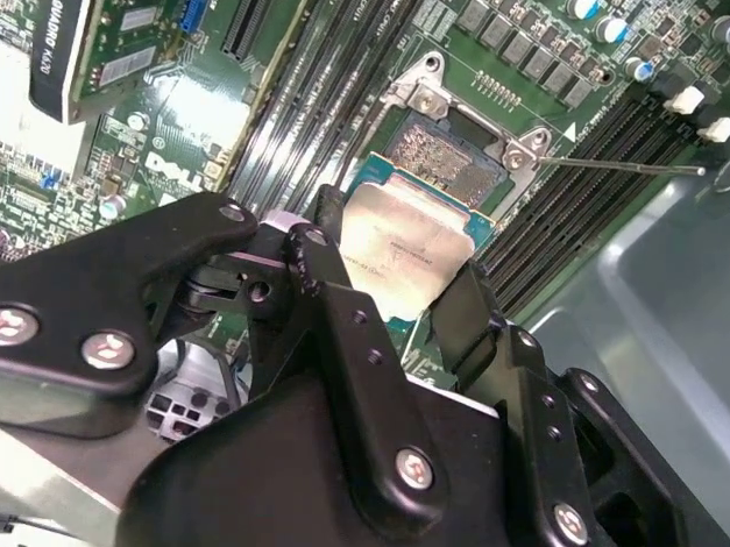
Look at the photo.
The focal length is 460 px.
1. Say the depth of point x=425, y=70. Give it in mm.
181
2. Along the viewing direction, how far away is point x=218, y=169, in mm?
205
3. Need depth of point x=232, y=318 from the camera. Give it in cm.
25.5
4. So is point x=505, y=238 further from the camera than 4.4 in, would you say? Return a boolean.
true
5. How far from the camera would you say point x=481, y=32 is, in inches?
6.7
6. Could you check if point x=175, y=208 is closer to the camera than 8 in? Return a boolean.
true
